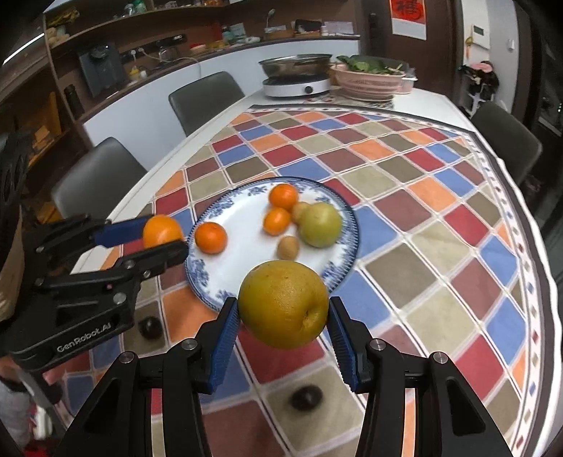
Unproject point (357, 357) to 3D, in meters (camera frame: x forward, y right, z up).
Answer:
(0.069, 0.028, -0.047)

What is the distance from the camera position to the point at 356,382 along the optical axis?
61mm

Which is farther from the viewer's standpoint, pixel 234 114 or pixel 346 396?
pixel 234 114

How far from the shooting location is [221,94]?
0.835 metres

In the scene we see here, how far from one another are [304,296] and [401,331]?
14.2cm

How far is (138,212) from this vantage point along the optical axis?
14.64 inches

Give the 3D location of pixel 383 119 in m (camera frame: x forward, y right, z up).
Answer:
(0.486, 0.261, 0.287)

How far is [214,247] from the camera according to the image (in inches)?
10.01

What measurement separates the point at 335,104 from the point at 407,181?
1.324 ft

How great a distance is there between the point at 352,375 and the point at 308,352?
0.130m

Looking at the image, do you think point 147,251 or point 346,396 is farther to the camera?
point 346,396

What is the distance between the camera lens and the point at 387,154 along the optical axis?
369mm

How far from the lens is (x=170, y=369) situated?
0.191 feet

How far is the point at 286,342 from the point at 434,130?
60.7cm

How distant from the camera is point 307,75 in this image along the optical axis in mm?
607

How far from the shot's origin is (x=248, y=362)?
0.592 ft

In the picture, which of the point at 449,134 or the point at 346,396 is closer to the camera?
the point at 346,396

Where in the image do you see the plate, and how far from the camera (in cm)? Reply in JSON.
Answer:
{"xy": [347, 225], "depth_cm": 25.5}

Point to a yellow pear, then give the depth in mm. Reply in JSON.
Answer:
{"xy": [284, 304], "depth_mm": 100}
